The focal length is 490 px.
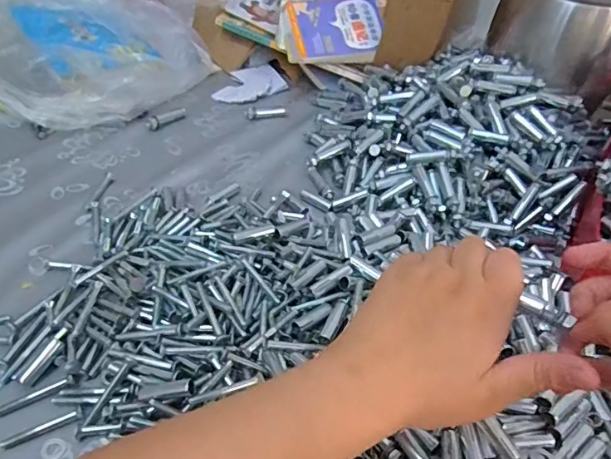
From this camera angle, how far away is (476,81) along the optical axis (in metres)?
0.57

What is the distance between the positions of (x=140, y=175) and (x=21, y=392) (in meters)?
0.28

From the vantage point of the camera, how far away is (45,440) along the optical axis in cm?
32.1

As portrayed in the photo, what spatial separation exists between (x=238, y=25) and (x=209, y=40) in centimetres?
5.2

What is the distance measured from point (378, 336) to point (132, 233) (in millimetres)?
304

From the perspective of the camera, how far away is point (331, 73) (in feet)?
2.29

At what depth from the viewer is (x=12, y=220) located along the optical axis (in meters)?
0.48

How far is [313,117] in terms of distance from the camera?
0.64 metres

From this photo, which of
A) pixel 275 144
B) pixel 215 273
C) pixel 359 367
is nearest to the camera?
pixel 359 367

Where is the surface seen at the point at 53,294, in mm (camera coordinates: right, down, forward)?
(-216, 57, 408)

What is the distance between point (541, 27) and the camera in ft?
1.95

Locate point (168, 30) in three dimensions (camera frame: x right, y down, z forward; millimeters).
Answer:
(-189, -267, 701)

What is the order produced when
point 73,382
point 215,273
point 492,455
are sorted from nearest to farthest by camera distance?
point 492,455 < point 73,382 < point 215,273

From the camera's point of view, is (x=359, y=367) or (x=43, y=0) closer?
(x=359, y=367)

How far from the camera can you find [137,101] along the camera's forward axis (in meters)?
0.63

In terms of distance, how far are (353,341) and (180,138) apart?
0.45 metres

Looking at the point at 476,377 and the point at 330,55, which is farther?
the point at 330,55

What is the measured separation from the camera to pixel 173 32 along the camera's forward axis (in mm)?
684

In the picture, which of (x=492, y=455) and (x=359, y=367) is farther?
(x=492, y=455)

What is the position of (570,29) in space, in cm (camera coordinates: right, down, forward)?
(29.5, -21.8, 58.4)

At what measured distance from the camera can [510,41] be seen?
2.007 ft

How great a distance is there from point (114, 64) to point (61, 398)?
0.50m

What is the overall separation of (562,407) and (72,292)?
0.39 m
